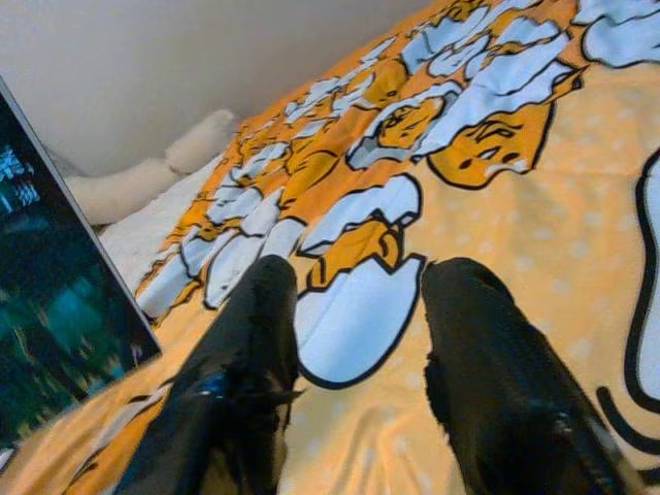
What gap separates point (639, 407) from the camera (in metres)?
0.17

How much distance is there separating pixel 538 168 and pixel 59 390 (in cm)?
35.3

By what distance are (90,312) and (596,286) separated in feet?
0.90

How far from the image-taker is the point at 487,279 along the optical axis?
9.1 centimetres

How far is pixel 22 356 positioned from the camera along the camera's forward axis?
22.6 cm

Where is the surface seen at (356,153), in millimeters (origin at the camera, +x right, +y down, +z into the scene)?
(38, -130, 582)

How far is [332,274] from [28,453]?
0.39 meters

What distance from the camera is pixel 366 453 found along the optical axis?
235 mm

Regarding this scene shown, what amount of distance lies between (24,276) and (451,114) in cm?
42.8

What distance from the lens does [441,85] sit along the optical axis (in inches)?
23.45

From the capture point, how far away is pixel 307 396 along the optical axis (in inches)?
11.51

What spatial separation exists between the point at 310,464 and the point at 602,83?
37.9cm

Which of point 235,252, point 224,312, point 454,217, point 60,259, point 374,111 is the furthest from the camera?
point 374,111

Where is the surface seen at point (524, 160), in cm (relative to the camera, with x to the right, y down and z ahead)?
(15.9, -7.0, 33.8)

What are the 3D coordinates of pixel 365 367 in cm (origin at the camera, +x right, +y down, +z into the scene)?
(2.5, 8.2, 28.2)

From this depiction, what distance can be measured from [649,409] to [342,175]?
42.7 cm

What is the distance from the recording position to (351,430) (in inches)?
9.90

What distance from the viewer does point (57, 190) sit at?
226mm

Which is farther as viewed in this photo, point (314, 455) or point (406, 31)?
point (406, 31)

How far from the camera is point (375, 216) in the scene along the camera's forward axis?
1.326 ft

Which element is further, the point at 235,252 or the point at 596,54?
the point at 235,252

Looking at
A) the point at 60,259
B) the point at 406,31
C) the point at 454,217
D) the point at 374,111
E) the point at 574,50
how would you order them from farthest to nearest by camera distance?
the point at 406,31, the point at 374,111, the point at 574,50, the point at 454,217, the point at 60,259
